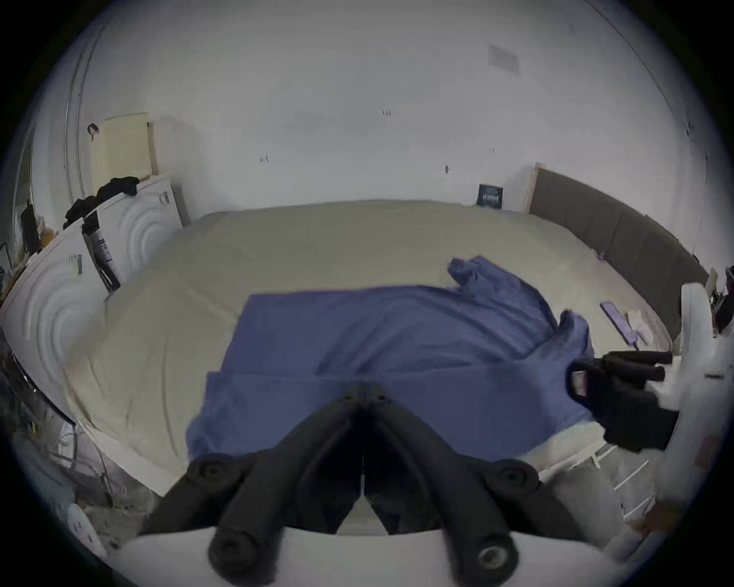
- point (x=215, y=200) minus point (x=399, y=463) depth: 947 millimeters
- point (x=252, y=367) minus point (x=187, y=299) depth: -117 millimeters
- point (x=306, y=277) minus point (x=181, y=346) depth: 163 millimeters
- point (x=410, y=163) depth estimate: 984 millimeters
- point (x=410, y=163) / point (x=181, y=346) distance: 1181 millimeters
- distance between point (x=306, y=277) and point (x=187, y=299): 303 millimeters
